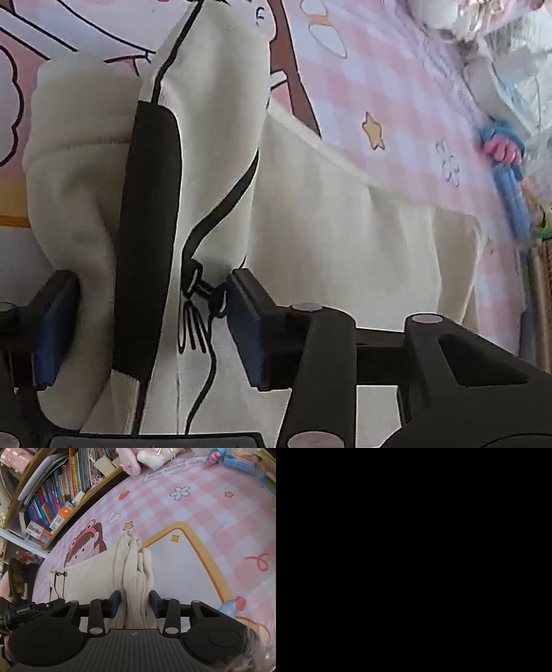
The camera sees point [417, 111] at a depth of 42.7 cm.
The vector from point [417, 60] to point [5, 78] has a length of 38.3 cm.
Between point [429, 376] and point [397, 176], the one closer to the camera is point [429, 376].
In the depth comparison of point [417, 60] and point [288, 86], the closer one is point [288, 86].
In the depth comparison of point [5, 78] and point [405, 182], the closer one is point [5, 78].
